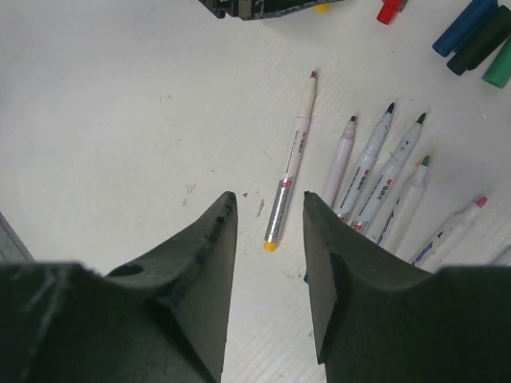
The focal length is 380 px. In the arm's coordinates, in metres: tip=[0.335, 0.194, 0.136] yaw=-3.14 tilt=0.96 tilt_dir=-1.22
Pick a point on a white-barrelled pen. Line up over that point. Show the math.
White-barrelled pen: at (346, 142)
Going straight down, the gripper lands at: (345, 181)
Error right in the picture ≈ 0.000 m
Error up in the picture ≈ 0.026 m
Picture right, in the arm's axes = (cos(yaw), sin(yaw)) = (cos(-3.14), sin(-3.14)) = (-1.000, -0.002)
Picture up, in the arm's axes = (-sin(yaw), cos(yaw)) = (0.002, -1.000)
Move = error right × picture right + error up × picture up = 0.000 × (-1.000, -0.002) + 0.026 × (0.002, -1.000) = (0.000, -0.026) m
Target = tip + move = (0.335, 0.194) + (0.000, -0.026) = (0.335, 0.168) m
Distance to move = √(0.000² + (-0.026)²) = 0.026 m
Lined up before the move (within 0.02 m)? 0.026 ≥ 0.02, so no
